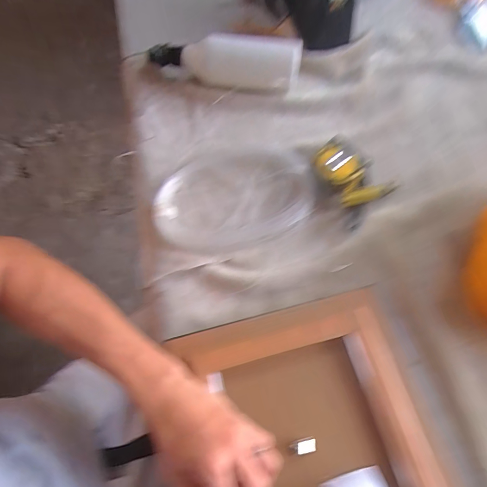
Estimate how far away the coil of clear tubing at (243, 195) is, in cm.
43.5
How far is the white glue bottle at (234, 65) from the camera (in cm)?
50.2
